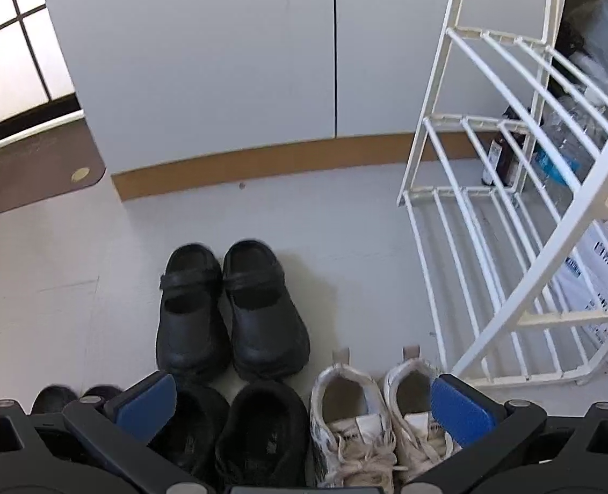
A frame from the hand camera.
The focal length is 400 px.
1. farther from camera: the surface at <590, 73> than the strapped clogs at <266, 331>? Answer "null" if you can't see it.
Yes
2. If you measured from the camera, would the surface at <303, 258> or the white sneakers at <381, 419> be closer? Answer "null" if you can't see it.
white sneakers at <381, 419>
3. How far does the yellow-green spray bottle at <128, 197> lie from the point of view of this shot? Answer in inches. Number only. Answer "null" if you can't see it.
null
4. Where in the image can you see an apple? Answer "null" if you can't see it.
null
